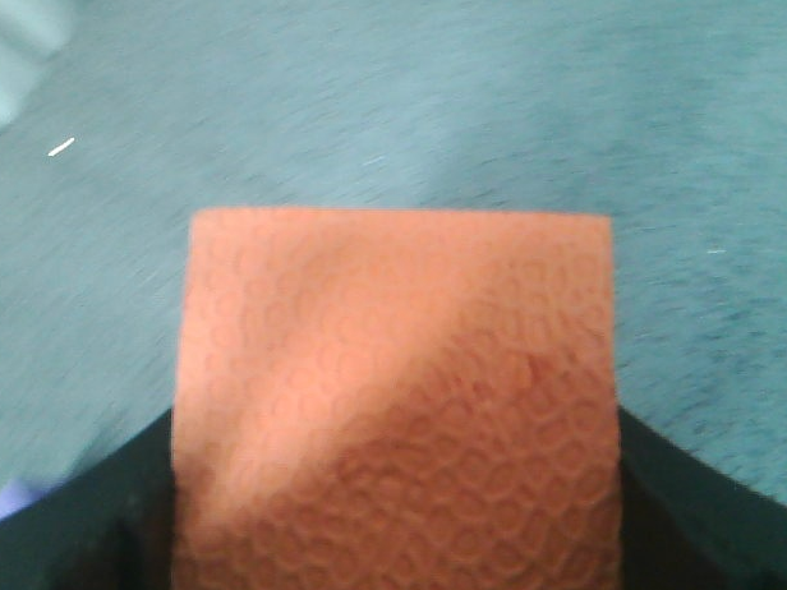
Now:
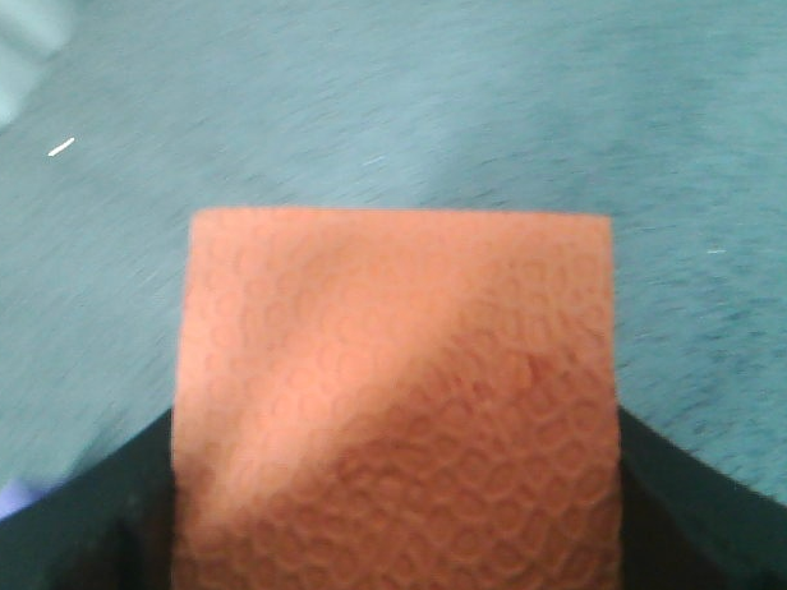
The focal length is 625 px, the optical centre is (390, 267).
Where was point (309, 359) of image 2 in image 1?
moved
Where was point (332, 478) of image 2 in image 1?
moved
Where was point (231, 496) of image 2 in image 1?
moved
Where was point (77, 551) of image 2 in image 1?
on the gripper
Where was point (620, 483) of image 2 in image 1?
on the gripper
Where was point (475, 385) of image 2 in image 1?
moved
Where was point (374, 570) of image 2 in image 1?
moved
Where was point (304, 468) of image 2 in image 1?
moved
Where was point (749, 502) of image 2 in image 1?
on the gripper
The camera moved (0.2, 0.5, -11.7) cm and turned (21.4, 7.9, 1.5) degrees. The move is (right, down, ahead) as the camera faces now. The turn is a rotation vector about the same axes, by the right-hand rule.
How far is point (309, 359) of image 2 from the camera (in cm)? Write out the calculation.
Same point in image 1: it moved, so can't triangulate
Estimated depth ~ 8.4 cm
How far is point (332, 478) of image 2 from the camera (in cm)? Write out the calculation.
Same point in image 1: it moved, so can't triangulate
Estimated depth ~ 8.2 cm
